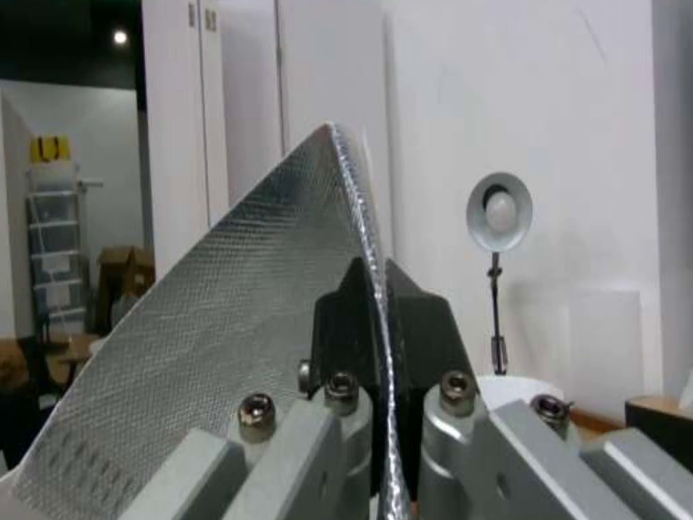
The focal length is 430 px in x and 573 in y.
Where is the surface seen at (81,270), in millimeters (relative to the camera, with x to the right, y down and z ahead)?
(-2197, 68, 3513)

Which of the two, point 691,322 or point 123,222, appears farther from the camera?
point 123,222

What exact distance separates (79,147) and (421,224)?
4.817m

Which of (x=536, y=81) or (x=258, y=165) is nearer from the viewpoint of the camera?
(x=536, y=81)

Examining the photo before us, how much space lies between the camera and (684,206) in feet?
2.819

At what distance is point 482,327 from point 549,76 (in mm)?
535

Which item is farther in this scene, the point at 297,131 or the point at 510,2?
the point at 297,131

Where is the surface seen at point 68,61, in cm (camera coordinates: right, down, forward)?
(-310.5, -166.5, 473.7)

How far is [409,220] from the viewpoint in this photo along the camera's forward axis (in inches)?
60.79

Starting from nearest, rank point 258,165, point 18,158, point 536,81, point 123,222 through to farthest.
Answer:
point 536,81 → point 258,165 → point 18,158 → point 123,222

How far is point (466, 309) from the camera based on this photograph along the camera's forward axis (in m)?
1.309

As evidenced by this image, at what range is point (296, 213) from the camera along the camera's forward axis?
16.8cm

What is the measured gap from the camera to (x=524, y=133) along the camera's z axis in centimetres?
109.8

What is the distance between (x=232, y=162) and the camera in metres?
1.415

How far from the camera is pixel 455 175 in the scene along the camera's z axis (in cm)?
132.8

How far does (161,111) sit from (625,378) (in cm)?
133.1

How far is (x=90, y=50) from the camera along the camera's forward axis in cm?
481.1

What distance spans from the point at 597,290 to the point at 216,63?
1.033 meters

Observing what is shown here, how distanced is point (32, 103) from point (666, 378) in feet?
18.950

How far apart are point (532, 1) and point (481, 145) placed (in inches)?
11.55

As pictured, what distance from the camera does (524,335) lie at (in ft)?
3.673

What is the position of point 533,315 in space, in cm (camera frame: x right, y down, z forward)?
(47.5, 10.7, 109.6)

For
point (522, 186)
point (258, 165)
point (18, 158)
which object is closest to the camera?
point (522, 186)
